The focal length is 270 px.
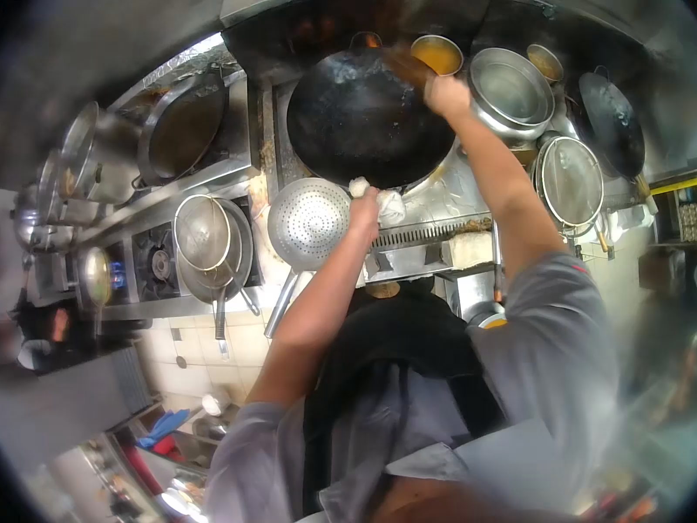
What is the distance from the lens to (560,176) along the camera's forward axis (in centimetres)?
52.2

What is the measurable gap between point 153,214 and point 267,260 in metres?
0.607

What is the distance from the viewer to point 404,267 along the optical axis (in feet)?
2.388

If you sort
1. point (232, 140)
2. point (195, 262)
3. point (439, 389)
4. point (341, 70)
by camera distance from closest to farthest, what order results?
1. point (439, 389)
2. point (341, 70)
3. point (232, 140)
4. point (195, 262)

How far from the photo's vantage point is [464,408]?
18.4cm

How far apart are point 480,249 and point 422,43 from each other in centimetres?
69.1

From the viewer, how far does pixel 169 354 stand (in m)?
1.704

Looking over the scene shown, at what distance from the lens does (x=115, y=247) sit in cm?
90.8

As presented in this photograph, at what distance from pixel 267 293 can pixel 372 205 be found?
0.501 meters

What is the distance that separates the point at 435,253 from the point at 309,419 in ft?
1.885

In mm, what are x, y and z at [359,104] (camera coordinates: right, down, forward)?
(28, -438, 657)

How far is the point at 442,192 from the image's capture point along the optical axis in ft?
2.544

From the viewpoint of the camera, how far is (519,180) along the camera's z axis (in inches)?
13.33

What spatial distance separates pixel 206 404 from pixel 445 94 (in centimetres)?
197.1

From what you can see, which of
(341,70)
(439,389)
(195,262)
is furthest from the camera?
(195,262)

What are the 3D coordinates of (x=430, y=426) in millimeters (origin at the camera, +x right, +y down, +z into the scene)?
(66, 138, 184)

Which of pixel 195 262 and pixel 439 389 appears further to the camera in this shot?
pixel 195 262

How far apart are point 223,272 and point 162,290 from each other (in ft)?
1.423

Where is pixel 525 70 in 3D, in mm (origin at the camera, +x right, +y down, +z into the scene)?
(592, -638, 575)

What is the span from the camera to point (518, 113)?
27.44 inches

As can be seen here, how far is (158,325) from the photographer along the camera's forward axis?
5.508 feet

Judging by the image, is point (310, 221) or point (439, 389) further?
point (310, 221)
